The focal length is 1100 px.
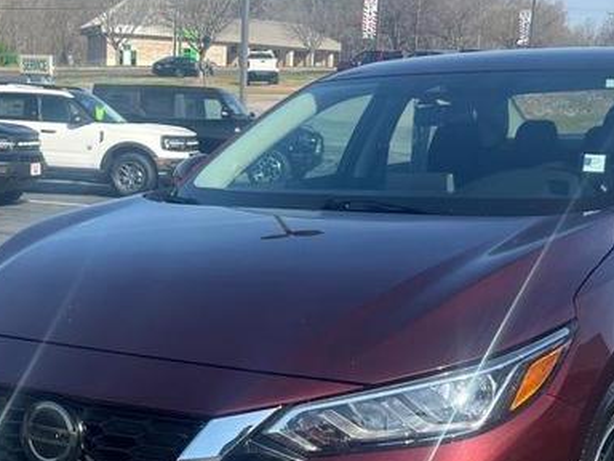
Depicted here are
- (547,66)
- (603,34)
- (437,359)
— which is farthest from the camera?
(603,34)

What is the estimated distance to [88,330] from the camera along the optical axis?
285cm

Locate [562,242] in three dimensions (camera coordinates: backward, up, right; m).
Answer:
(-3.14, -0.04, 0.72)

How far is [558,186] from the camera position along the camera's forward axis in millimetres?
3746

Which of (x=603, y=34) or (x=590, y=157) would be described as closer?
(x=590, y=157)

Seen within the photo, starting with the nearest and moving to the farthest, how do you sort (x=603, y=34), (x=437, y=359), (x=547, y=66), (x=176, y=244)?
(x=437, y=359) < (x=176, y=244) < (x=547, y=66) < (x=603, y=34)

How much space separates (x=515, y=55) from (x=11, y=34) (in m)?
75.8

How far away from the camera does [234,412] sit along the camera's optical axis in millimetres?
2500

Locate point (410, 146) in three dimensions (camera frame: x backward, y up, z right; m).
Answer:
(-4.28, 0.32, 0.39)

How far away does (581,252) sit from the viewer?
3.12 metres

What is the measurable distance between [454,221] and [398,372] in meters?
1.01

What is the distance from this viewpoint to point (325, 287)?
2895 millimetres

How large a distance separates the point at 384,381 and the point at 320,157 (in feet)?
6.46

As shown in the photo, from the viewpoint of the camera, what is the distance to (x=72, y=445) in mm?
2632

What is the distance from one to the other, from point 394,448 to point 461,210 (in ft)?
4.32

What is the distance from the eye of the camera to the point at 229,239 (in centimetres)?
343

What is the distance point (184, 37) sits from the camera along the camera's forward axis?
2797 inches

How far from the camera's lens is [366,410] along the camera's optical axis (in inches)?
99.3

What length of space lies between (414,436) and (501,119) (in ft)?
6.37

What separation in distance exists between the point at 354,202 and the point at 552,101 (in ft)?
2.87

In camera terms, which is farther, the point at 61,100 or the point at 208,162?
the point at 61,100

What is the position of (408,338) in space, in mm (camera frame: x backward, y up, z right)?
(-2641, -261, 243)

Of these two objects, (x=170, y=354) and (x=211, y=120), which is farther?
(x=211, y=120)
